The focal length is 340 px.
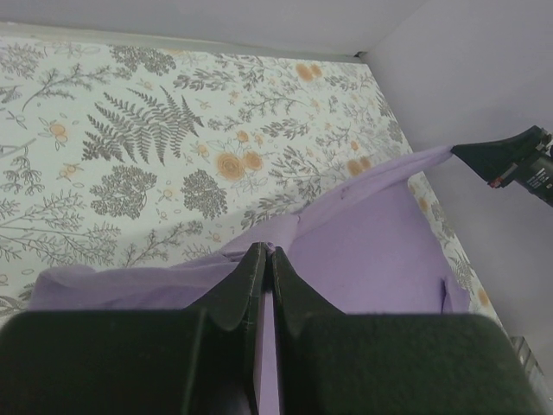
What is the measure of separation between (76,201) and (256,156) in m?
0.235

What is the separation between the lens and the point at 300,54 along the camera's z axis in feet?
2.118

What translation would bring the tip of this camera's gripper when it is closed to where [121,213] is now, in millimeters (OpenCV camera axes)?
(-146, -16, 186)

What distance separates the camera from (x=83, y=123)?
1.135 ft

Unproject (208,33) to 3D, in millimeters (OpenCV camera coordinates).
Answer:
(-93, -269, 511)

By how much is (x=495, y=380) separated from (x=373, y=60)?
908 millimetres

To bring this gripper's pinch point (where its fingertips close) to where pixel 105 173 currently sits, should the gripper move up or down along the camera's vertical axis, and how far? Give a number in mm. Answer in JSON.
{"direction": "up", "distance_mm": 56}

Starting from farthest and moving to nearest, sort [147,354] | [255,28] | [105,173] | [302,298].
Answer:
[255,28] → [105,173] → [302,298] → [147,354]

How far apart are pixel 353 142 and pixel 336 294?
303 mm

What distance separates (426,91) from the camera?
753 millimetres

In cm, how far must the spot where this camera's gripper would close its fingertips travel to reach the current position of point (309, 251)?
32.2

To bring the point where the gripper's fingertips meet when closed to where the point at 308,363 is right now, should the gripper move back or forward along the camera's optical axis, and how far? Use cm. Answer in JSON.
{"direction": "back", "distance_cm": 11.6}

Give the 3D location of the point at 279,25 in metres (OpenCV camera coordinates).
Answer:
(0.016, -0.312, 0.568)

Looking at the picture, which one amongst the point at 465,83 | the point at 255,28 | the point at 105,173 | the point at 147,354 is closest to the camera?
the point at 147,354

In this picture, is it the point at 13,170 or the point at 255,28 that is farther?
the point at 255,28

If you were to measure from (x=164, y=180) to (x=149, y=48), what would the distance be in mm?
186

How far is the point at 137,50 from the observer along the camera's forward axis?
1.374 ft

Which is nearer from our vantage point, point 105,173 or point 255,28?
point 105,173

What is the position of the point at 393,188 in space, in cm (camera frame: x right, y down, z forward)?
(24.0, -4.4, 65.7)

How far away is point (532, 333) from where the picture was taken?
28.53 inches

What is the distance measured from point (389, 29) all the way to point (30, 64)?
714mm

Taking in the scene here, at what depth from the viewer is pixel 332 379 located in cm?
2.9

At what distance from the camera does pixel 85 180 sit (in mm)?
326

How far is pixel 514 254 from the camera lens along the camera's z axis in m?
0.709

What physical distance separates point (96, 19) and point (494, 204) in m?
0.783

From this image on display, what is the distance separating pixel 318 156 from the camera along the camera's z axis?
21.87 inches

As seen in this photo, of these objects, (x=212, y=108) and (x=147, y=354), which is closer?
(x=147, y=354)
